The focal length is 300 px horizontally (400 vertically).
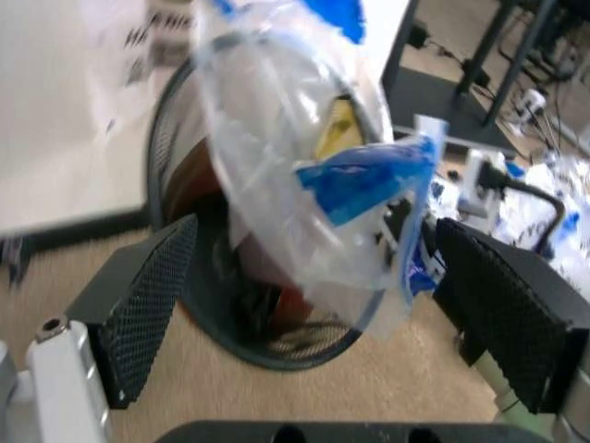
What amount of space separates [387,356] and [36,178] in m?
0.68

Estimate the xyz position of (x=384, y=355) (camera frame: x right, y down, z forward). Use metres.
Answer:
(0.186, 0.209, 0.624)

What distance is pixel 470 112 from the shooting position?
131.7cm

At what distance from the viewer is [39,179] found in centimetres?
47.8

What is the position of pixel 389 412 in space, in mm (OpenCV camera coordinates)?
(179, 269, 562)

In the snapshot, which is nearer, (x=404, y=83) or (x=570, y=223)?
(x=570, y=223)

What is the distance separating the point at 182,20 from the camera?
1.455 ft

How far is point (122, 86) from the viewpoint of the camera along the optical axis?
42.7 cm

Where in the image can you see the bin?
(175,157)

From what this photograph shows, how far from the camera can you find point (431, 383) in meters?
0.62

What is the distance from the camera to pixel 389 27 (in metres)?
0.69

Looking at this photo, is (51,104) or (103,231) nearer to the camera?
(51,104)

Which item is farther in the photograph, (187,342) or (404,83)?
(404,83)

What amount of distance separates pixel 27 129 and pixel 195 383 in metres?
0.38

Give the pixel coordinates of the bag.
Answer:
[304,185]

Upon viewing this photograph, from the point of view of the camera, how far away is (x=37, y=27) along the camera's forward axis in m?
0.38

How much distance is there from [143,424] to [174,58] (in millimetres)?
430

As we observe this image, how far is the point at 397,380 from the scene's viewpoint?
60.0 centimetres

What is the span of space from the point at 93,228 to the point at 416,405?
67.4 centimetres
